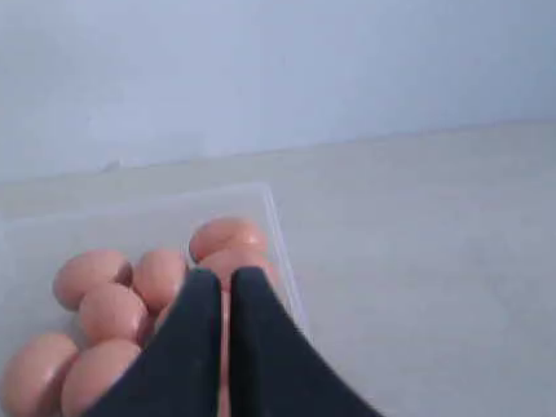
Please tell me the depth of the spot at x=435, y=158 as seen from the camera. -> 65.0 centimeters
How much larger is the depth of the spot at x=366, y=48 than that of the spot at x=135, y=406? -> 56.8 centimeters
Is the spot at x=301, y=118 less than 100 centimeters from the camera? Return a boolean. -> true
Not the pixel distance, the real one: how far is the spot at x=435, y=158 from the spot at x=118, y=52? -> 34.1 centimeters
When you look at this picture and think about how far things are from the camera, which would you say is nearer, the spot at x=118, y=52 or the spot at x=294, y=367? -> the spot at x=294, y=367
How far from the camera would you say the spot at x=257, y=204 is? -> 53.5 centimeters
